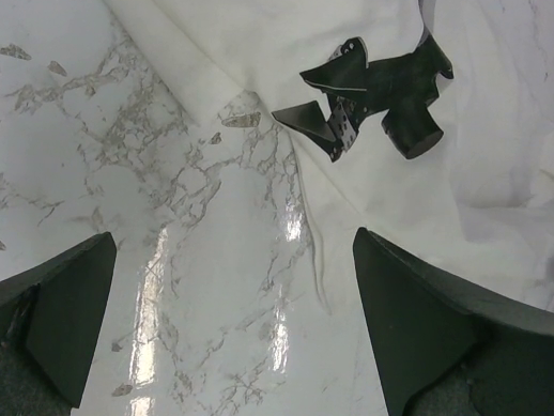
how far is the hand from the white cloth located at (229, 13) at the finger tips
Report lengths in cm.
=> 15.9
